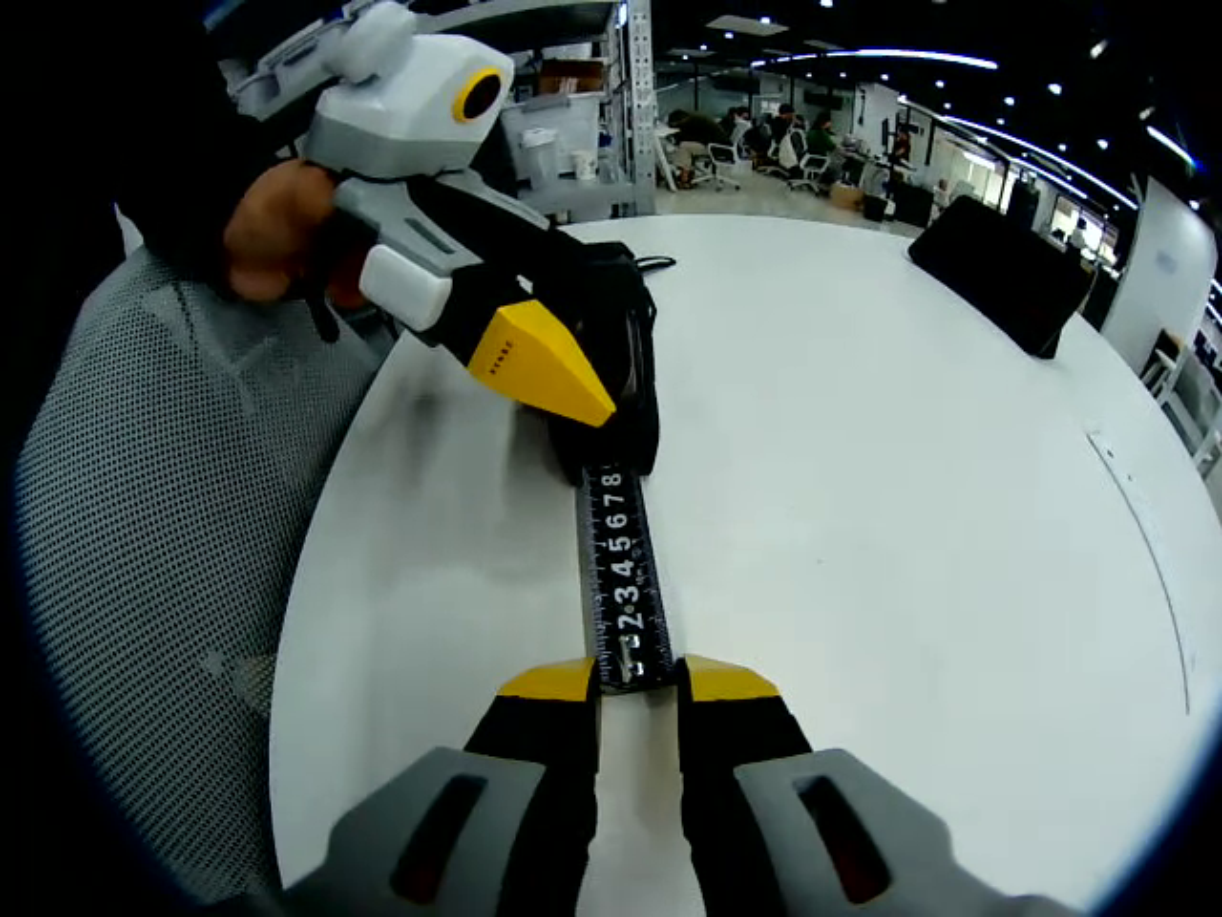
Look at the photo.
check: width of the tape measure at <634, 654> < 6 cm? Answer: Yes.
